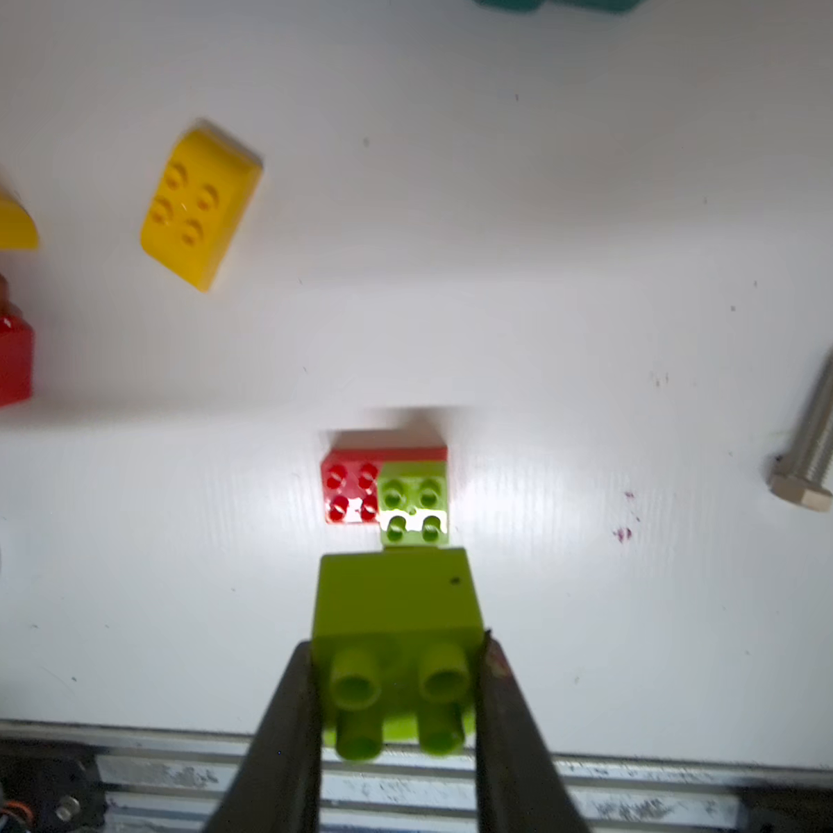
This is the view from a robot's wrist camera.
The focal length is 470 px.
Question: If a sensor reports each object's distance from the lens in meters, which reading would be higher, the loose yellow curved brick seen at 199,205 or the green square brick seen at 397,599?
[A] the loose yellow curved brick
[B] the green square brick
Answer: A

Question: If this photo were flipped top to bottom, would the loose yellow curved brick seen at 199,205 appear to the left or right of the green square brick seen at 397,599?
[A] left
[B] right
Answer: A

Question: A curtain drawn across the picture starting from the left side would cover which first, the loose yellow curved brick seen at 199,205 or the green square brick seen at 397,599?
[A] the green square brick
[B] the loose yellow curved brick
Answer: B

